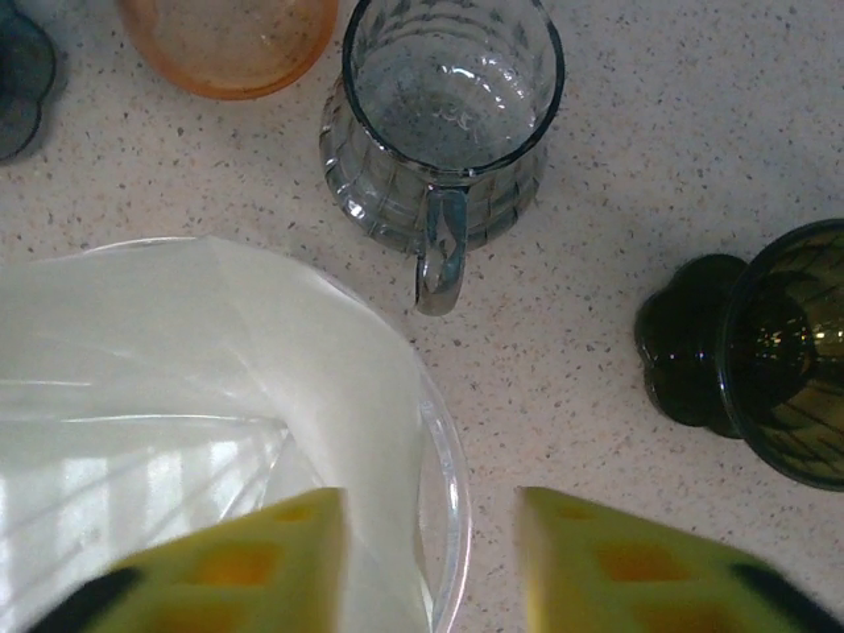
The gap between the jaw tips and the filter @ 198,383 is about 20.6 cm.
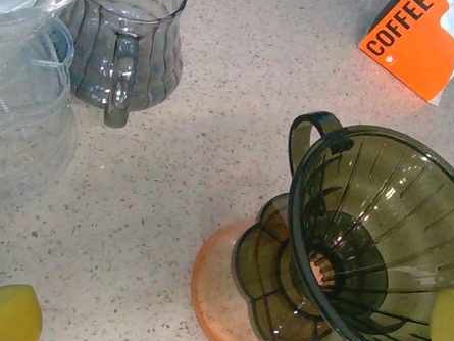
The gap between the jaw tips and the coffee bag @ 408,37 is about 44.7 cm.
